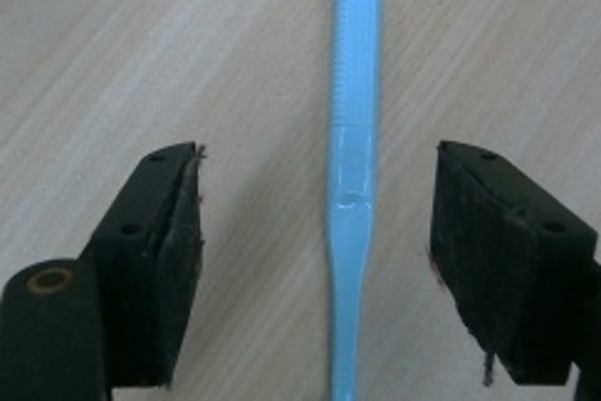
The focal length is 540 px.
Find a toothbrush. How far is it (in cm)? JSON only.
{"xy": [352, 157], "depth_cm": 14.2}
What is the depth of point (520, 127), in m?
0.147
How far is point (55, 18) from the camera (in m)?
0.145
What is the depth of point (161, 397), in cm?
13.6
